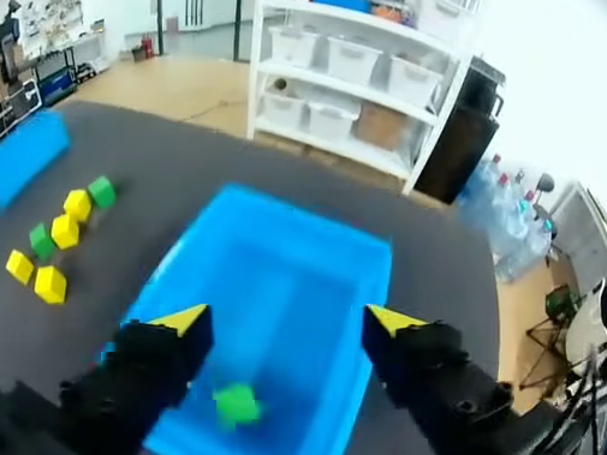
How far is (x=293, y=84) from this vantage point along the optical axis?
1290 mm

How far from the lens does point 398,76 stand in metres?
1.054

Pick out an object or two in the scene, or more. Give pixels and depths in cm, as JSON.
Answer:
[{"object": "green cube", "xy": [237, 402], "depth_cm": 15.3}]

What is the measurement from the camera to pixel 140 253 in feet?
0.834

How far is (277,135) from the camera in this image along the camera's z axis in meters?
1.660

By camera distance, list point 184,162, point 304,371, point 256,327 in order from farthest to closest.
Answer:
point 184,162
point 256,327
point 304,371

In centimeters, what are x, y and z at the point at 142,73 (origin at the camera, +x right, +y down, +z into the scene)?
(-210.5, -200.5, 237.5)

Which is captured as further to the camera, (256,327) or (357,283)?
(357,283)

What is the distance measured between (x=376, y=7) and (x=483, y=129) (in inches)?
35.15

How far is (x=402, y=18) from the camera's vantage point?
3.022 ft

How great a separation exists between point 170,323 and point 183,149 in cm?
37.0

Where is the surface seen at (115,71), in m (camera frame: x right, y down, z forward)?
(-2.822, -2.339, 2.488)

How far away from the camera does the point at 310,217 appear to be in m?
0.233

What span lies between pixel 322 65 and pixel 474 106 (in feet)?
3.000

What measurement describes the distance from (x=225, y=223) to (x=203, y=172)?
5.93 inches

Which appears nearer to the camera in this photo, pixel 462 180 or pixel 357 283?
pixel 357 283

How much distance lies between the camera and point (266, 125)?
1.533 m

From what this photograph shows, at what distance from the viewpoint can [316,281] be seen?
263 millimetres
